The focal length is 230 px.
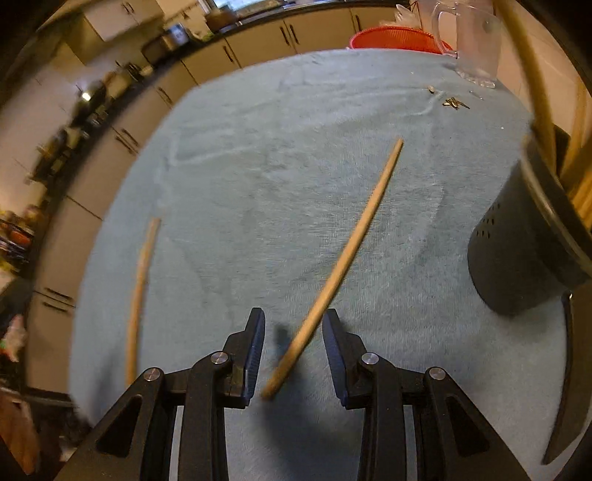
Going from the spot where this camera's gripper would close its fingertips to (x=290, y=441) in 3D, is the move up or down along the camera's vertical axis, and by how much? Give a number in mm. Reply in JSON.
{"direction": "down", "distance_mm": 82}

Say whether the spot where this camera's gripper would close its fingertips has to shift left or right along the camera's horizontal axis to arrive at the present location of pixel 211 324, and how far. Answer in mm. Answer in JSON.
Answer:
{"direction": "left", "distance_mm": 61}

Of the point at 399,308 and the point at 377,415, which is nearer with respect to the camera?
the point at 377,415

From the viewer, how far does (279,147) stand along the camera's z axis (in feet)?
0.70

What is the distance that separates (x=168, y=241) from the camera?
0.688ft

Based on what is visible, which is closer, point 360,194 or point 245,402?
point 245,402

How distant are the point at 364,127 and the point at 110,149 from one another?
1.08 m

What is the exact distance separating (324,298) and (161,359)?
0.15 m

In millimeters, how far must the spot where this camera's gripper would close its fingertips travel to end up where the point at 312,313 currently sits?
16

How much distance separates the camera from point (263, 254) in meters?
0.17

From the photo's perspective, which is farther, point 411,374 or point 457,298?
point 457,298

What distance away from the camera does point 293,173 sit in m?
0.19

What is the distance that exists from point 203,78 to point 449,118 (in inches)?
63.41

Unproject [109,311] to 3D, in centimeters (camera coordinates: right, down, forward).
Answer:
(-21.7, 6.6, 20.3)

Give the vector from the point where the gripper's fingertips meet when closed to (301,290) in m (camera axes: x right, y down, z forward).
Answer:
(0.006, -0.014, 0.021)

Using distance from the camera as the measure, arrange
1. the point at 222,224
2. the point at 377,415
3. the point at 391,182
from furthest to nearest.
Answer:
the point at 222,224 > the point at 391,182 > the point at 377,415

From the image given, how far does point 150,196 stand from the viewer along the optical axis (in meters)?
0.26

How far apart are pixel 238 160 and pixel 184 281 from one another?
0.14 meters

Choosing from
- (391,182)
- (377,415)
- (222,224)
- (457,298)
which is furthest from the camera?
(222,224)

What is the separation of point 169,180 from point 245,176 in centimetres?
12.7

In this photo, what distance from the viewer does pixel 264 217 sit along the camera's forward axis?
0.18 meters

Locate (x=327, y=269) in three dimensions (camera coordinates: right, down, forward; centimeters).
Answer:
(2.5, 0.8, 15.1)

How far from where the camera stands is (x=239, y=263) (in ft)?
0.57

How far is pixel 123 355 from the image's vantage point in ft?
0.57

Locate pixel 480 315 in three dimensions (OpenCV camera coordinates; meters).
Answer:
(0.124, 0.039, 0.105)

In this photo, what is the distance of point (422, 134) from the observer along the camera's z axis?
0.564ft

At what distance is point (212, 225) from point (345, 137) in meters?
0.15
